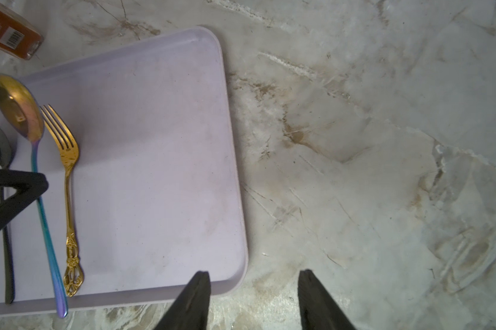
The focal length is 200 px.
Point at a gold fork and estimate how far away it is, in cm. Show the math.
Location: (64, 139)
Opposite edges: (57, 114), (80, 285)
Size in pixels = √((80 − 57)² + (285 − 114)²) = 173 px
Real size ≈ 19.0 cm
Distance = focal length × real size / size in pixels = 200 × 19.0 / 173 = 22.0 cm
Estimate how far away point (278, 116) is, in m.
0.212
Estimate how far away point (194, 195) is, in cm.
21.7
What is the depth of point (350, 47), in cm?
20.7
